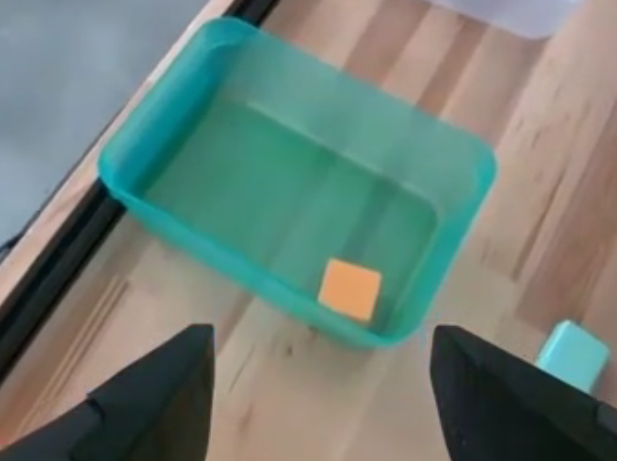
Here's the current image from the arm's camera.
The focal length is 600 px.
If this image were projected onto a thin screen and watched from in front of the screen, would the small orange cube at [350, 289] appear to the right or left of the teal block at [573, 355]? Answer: left
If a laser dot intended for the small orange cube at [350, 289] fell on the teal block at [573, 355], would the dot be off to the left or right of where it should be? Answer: right
